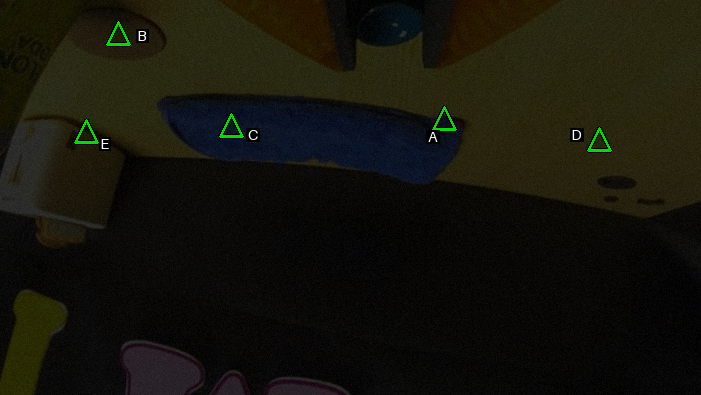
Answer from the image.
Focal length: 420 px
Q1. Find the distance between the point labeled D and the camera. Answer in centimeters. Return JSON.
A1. {"value_cm": 36.3}

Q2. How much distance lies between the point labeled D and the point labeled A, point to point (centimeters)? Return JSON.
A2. {"value_cm": 16.5}

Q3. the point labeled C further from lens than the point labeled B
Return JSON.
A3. {"value": true}

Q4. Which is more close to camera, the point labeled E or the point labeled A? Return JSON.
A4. {"value": "point labeled A"}

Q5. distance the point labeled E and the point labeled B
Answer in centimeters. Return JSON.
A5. {"value_cm": 34.7}

